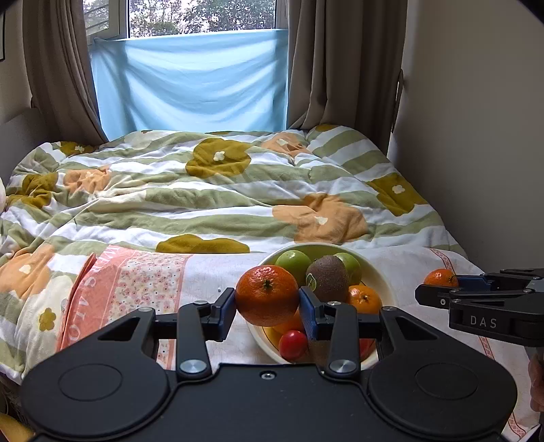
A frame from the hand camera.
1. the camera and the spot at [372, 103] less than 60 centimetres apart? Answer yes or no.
no
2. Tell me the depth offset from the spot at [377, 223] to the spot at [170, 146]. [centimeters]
28.1 centimetres
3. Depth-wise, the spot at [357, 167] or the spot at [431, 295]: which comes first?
the spot at [431, 295]
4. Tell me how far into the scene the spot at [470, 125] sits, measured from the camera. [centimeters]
68.9 centimetres
